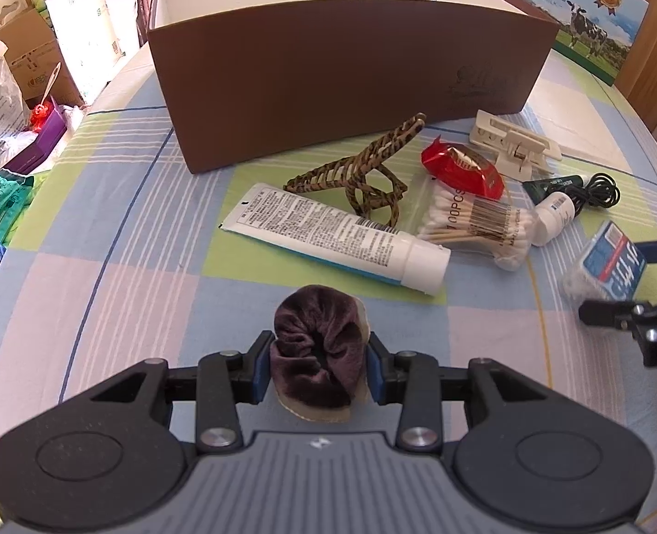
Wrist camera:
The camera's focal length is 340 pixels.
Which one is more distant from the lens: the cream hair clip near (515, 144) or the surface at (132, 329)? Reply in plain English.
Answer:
Ranking the cream hair clip near (515, 144) and the surface at (132, 329) by depth, the farther comes out as the cream hair clip near (515, 144).
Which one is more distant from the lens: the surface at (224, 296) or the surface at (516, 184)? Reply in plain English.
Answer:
Ranking the surface at (224, 296) and the surface at (516, 184) by depth, the farther comes out as the surface at (516, 184).
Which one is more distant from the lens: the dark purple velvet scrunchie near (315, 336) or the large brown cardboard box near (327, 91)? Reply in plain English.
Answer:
Ranking the dark purple velvet scrunchie near (315, 336) and the large brown cardboard box near (327, 91) by depth, the farther comes out as the large brown cardboard box.
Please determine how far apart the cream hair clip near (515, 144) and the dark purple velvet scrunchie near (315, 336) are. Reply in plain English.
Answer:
The actual distance between the cream hair clip near (515, 144) and the dark purple velvet scrunchie near (315, 336) is close to 0.224 meters.
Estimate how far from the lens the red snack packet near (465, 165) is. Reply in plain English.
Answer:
Measured from the camera, the red snack packet near (465, 165) is 0.192 meters away.
